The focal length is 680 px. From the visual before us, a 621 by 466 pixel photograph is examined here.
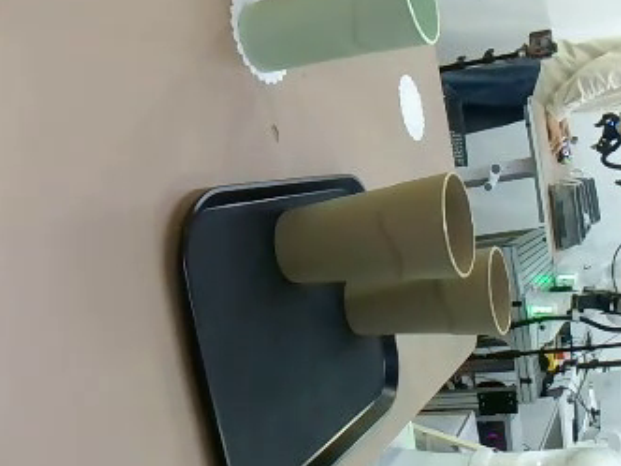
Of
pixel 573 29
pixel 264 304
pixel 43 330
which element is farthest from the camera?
pixel 573 29

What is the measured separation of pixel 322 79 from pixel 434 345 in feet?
1.359

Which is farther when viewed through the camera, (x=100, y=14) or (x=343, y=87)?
(x=343, y=87)

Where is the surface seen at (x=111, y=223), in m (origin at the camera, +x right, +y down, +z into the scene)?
(-0.127, -0.007, 0.420)

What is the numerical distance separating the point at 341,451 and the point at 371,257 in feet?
0.676

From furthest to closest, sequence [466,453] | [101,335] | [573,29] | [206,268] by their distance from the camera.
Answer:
1. [573,29]
2. [466,453]
3. [206,268]
4. [101,335]

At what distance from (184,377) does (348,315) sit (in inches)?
10.26

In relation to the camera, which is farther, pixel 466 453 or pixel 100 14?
pixel 466 453

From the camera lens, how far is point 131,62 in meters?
0.454

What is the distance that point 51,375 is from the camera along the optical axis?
0.360 meters

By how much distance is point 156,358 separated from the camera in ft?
1.446

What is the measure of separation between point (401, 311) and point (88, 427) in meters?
0.355

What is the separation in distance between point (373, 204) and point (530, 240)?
2.501 meters

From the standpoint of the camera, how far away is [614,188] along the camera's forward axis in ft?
10.492

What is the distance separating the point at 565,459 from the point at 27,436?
829 millimetres

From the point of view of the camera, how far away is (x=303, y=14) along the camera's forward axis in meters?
0.546

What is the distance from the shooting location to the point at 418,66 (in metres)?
1.023

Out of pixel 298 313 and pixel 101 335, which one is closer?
pixel 101 335

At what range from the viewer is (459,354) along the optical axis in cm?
102.1

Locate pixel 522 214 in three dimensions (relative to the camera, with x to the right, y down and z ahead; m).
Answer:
(0.986, -0.097, 3.060)

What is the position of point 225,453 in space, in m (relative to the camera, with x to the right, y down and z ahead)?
(-0.063, 0.156, 0.464)

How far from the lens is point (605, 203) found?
3231mm

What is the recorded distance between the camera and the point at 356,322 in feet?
2.253
